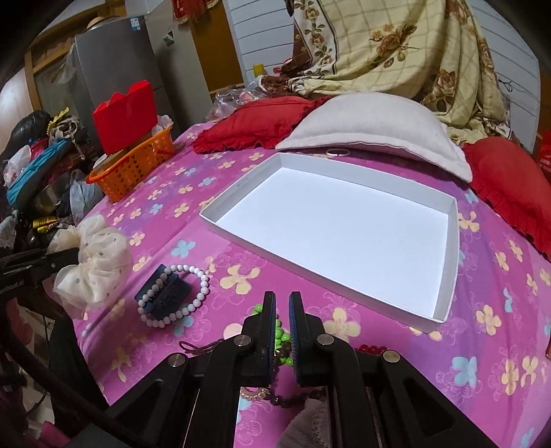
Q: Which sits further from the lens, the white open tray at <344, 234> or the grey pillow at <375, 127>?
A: the grey pillow
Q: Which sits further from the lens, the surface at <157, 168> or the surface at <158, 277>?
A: the surface at <157, 168>
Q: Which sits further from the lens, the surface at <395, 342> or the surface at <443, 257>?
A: the surface at <443, 257>
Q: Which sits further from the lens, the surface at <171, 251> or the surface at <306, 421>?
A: the surface at <171, 251>
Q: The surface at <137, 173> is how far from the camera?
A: approx. 20.1 inches
